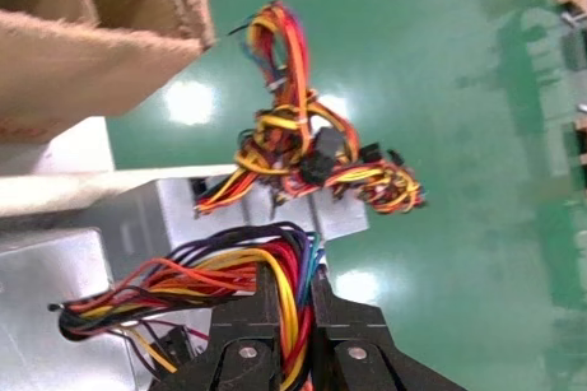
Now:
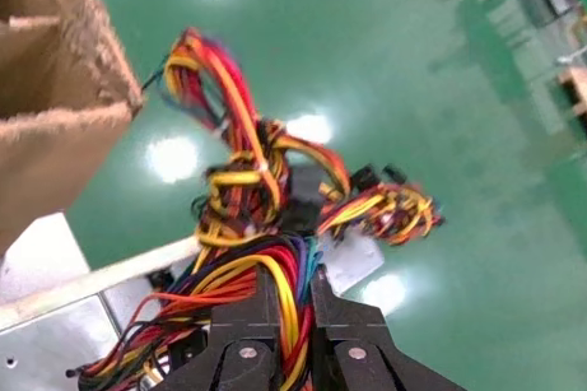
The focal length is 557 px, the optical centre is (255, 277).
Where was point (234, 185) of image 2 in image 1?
[277, 127]
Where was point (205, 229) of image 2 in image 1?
[244, 155]
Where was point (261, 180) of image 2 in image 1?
[298, 129]
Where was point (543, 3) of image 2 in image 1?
[582, 47]
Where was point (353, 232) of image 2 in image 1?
[351, 194]
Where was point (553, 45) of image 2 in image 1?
[580, 91]
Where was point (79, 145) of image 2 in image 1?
[154, 65]
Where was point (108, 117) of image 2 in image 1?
[184, 49]
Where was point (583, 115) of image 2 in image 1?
out of view
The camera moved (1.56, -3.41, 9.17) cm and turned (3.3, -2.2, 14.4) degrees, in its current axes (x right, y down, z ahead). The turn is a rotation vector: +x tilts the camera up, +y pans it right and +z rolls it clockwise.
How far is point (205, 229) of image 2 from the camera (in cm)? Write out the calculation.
Match in image 1: (244, 155)
Lens distortion: small
With the camera's turn undone = (244, 155) rotated by (-3.3, 2.2, -14.4) degrees = (240, 192)
Shift in y = 192 − 229 = -37 px
Pixels from centre = 192 − 277 = -85 px
Depth = (focal length × move down − pixels from centre × move ahead) / shift = (557 × (-3.41) − (-85) × 9.17) / (-37) = (-1899.37 − (-779.45)) / (-37) = -1119.92 / (-37) = 30.3 cm
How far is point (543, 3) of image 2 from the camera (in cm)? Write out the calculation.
Match in image 1: (582, 47)
Lens distortion: small
With the camera's turn undone = (582, 47) rotated by (-3.3, 2.2, -14.4) degrees = (538, 3)
Shift in x = 538 − 543 = -5 px, too small to triangulate
Estimated depth ≈ 456.0 cm
